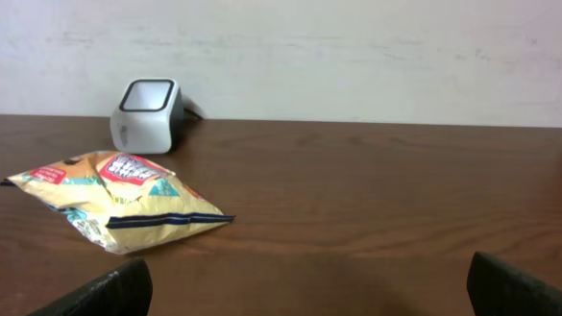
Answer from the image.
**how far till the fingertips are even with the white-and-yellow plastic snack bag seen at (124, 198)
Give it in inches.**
about 7.5 in

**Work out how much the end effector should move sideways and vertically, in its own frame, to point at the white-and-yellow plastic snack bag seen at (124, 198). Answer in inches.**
left by 6.9 in; down by 3.1 in

